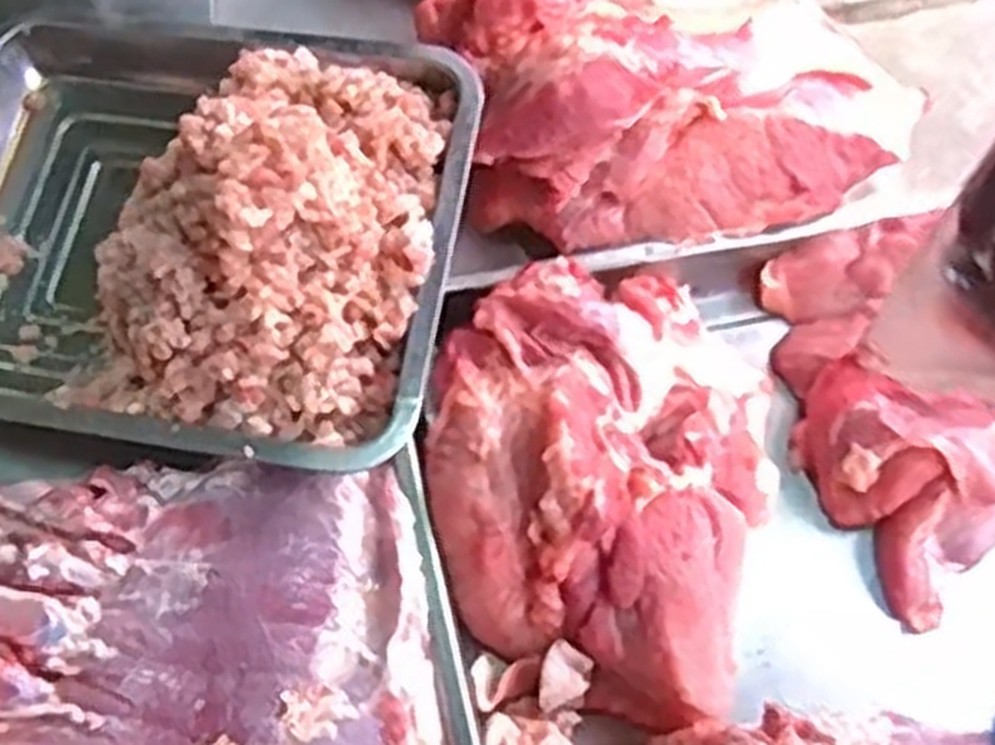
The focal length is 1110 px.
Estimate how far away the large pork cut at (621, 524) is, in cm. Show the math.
Endpoints: (645, 275), (645, 728)
Real size ≈ 23.5 cm
Apparent size = 728 - 275 = 453 px
Depth = focal length * real size / apparent size = 1110 * 23.5 / 453 = 57.6 cm
